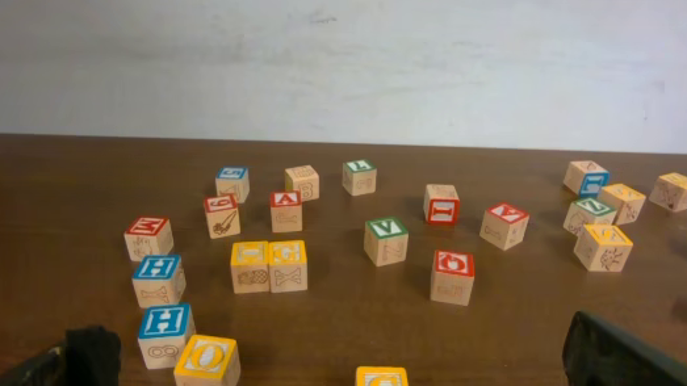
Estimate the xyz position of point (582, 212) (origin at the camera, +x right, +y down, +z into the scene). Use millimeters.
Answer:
(238, 19, 431)

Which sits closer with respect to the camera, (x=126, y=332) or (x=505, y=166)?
(x=126, y=332)

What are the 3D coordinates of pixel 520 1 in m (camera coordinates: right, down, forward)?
(0.220, -0.237, 0.535)

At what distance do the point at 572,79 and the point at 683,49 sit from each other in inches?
5.37

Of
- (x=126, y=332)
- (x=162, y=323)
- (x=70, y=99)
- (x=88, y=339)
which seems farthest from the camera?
(x=70, y=99)

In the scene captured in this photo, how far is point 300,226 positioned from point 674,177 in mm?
425

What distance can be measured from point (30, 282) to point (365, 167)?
1.138 feet

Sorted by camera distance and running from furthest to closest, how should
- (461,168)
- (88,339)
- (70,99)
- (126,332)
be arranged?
1. (70,99)
2. (461,168)
3. (126,332)
4. (88,339)

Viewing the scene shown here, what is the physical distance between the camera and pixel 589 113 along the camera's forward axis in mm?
605

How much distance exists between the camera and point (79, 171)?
0.537m

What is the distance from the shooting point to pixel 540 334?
1.067 ft

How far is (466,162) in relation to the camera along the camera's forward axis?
58.7 centimetres

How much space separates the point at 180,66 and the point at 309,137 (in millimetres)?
204

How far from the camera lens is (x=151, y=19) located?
0.552 metres

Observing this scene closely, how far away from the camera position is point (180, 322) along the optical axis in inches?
11.15

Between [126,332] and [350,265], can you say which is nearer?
[126,332]

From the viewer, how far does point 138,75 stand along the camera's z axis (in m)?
0.590

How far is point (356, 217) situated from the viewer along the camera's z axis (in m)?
0.462

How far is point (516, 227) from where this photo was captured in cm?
41.3

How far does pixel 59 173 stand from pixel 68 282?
0.237m

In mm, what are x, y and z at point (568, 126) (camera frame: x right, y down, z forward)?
(319, -95, 615)

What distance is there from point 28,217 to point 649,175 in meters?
0.753
